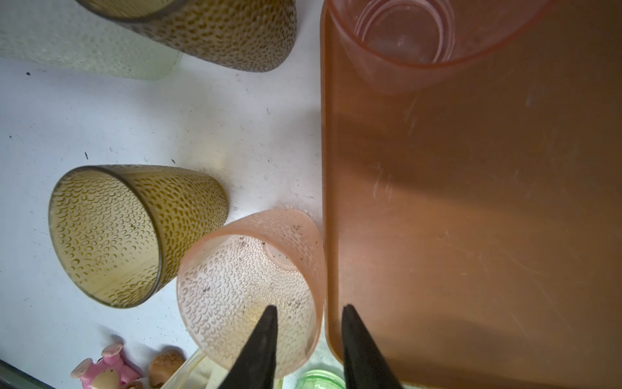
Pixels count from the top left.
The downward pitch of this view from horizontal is 73°.
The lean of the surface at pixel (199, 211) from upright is 4°.
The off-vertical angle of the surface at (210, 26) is 6°.
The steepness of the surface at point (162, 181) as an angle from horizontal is 84°.
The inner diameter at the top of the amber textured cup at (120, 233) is 2.8 in.
